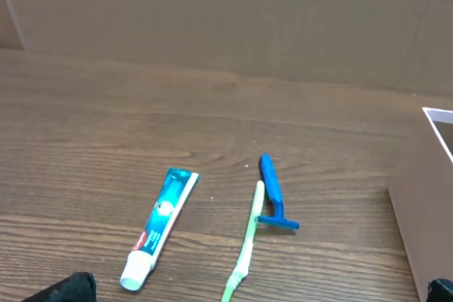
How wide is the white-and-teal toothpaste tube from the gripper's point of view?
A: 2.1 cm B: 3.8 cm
A
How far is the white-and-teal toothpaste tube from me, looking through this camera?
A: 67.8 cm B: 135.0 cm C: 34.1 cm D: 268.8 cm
C
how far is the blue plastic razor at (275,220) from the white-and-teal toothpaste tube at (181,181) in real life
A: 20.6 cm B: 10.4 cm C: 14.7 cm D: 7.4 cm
B
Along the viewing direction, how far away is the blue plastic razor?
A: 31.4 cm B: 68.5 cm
A
